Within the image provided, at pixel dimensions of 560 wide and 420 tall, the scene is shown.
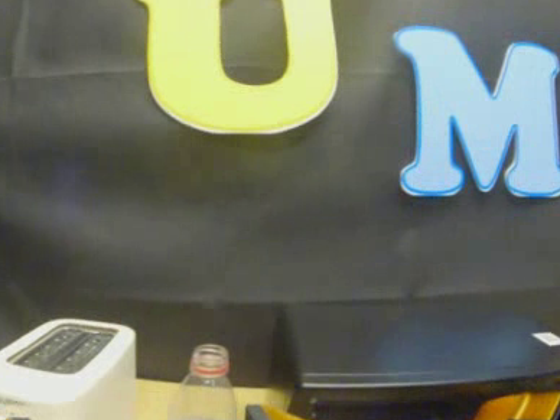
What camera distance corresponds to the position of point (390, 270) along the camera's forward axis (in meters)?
0.731

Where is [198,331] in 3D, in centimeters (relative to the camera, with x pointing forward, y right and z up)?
(70.5, -12.2, -21.9)

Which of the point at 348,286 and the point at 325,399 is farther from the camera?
the point at 348,286

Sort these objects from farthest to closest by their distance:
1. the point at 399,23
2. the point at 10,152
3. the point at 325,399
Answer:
the point at 399,23 > the point at 10,152 > the point at 325,399

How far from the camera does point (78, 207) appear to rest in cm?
66.5

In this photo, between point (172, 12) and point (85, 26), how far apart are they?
151 mm

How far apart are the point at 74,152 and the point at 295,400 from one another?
52.9cm

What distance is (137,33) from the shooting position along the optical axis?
685 millimetres

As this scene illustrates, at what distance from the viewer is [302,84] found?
70.0 cm

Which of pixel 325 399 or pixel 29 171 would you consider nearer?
pixel 325 399

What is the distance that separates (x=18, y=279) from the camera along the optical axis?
66.4 cm

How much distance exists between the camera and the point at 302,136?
700mm

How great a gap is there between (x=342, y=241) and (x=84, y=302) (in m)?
0.426

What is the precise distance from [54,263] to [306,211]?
16.21 inches

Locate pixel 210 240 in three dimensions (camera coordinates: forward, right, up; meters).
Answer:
(0.693, -0.105, -0.052)

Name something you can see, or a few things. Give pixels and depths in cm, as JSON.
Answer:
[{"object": "oven", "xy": [425, 357], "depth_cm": 41.9}, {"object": "white toaster", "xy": [54, 386], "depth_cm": 33.7}]

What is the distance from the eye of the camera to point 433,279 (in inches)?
29.10

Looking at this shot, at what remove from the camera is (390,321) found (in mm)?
532
